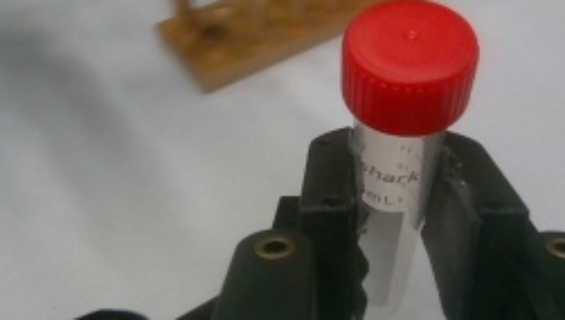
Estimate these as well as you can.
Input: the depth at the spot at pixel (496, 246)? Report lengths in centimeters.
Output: 7 centimeters.
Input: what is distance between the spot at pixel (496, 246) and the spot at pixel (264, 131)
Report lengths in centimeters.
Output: About 22 centimeters apart.
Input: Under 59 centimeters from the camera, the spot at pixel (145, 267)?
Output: yes
